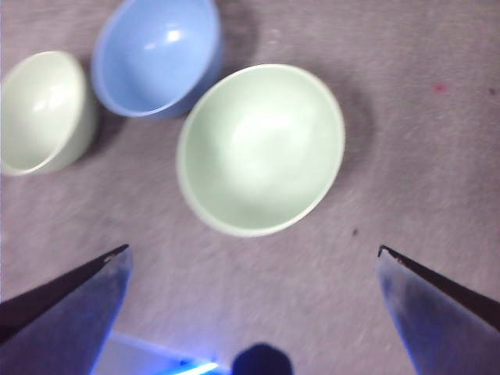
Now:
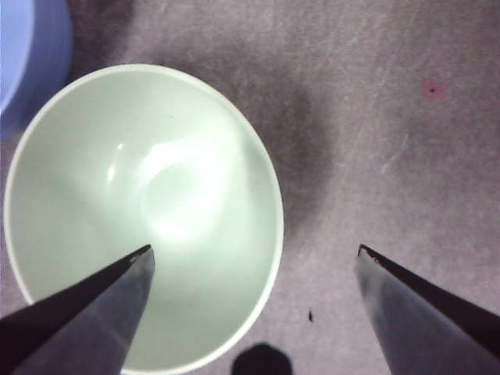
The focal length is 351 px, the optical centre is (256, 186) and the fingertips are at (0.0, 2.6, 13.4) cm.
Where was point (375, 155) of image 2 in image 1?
[402, 127]
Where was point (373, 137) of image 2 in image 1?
[401, 116]
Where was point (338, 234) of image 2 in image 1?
[377, 177]
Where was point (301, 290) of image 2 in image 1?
[349, 214]
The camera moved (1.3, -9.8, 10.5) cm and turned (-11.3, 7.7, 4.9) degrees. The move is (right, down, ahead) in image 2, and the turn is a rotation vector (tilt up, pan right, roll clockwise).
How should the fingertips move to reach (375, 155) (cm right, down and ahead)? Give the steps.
Same point in image 1: (402, 127)
Lens distortion: small
Without the rotation = (402, 127) rotated by (11.3, -7.7, -4.9) degrees = (347, 46)
Disparity in y = 46 - 155 = -109 px
Pixels from centre = 46 - 186 = -140 px
Depth = (focal length · move down - pixels from centre · move ahead) / disparity = (351 · (-9.8) - (-140) · 10.5) / (-109) = (-3439.8 - (-1470)) / (-109) = -1969.8 / (-109) = 18.1 cm
Right of the camera = (x - centre x) · depth / focal length = (375 - 256) · 18.1 / 351 = 6.1 cm
Down from the camera = (y - centre y) · depth / focal length = (155 - 186) · 18.1 / 351 = -1.6 cm
Offset = (right, down, depth) - fingertips = (6.1, -1.6, 18.1) - (0.0, 2.6, 13.4) = (6.1, -4.2, 4.7) cm
Between the fingers? no
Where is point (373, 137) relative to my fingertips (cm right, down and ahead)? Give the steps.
Same point in image 1: (401, 116)
Lens distortion: small
Without the rotation = (401, 116) rotated by (11.3, -7.7, -4.9) degrees = (346, 34)
Disparity in y = 34 - 137 = -103 px
Pixels from centre = 34 - 186 = -152 px
Depth = (focal length · move down - pixels from centre · move ahead) / disparity = (351 · (-9.8) - (-152) · 10.5) / (-103) = (-3439.8 - (-1596)) / (-103) = -1843.8 / (-103) = 17.9 cm
Right of the camera = (x - centre x) · depth / focal length = (373 - 256) · 17.9 / 351 = 6.0 cm
Down from the camera = (y - centre y) · depth / focal length = (137 - 186) · 17.9 / 351 = -2.5 cm
Offset = (right, down, depth) - fingertips = (6.0, -2.5, 17.9) - (0.0, 2.6, 13.4) = (6.0, -5.1, 4.5) cm
Between the fingers? no
